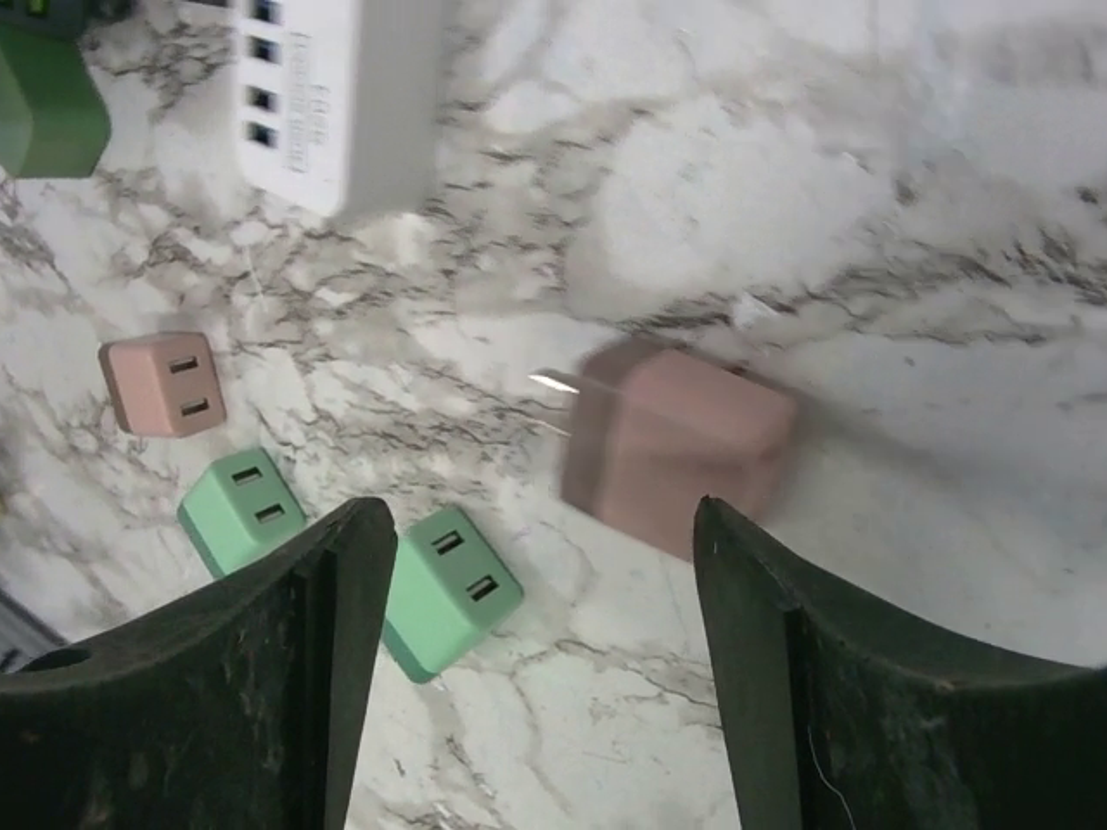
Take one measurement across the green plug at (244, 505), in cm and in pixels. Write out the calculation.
Actual size ≈ 4.6 cm
Endpoints: (191, 538), (282, 482)
Apparent size = √((282 - 191)² + (538 - 482)²) = 107 px
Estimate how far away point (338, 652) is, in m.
0.114
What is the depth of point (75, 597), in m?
0.517
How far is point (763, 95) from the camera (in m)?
0.158
